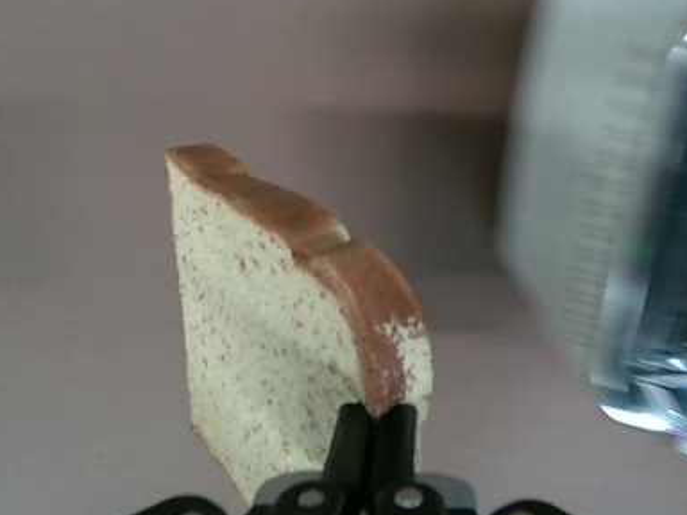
**How far does the camera sit from the point at 254,415? No need to be exact.**
The point at 254,415 sits 0.20 meters from the camera.

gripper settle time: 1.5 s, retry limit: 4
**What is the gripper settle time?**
The gripper settle time is 1.5 s.

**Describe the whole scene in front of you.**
Your black gripper is at the bottom of the view, with a speckled slice of bread at its fingertips. On the right is a blurry whitish object with a dark, shiny metallic-looking part. The background is a plain, dull pinkish-grey surface with soft shadows.

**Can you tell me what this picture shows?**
A slice of bread with a brown crust is at the tips of your black gripper, with a blurry white and shiny object off to the right.

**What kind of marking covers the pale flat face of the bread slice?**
Small brown specks

**Along the viewing direction, how far away is the bread seen at 265,344? No need to be exact.**
The distance from the camera to the bread seen at 265,344 is 0.19 meters.

